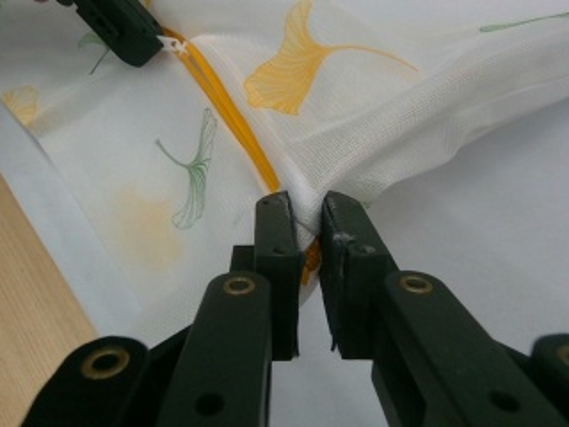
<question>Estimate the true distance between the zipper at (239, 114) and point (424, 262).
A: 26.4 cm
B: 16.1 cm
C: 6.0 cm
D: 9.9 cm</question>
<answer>D</answer>
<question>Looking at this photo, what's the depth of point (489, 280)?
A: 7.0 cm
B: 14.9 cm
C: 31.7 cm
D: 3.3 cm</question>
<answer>B</answer>
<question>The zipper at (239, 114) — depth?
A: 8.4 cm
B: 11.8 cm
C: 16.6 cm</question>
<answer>C</answer>
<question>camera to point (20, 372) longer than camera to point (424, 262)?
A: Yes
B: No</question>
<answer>A</answer>
